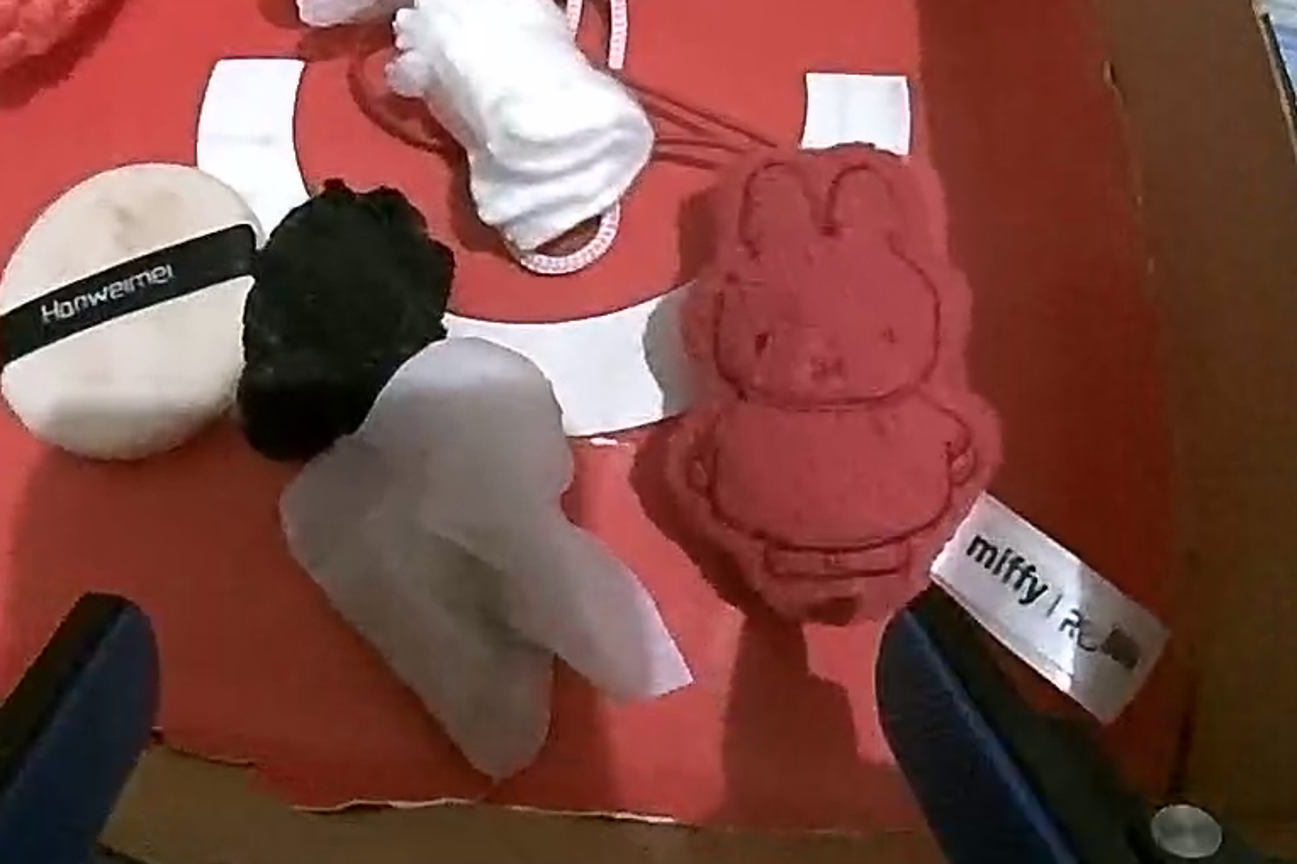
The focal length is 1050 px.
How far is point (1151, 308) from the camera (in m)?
0.129
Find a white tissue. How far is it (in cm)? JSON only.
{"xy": [438, 537], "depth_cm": 14.1}
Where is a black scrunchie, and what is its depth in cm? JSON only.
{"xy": [353, 284], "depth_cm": 15.1}
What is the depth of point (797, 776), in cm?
13.8
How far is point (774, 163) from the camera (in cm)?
15.9
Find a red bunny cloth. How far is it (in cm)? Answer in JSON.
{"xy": [836, 445], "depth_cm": 13.0}
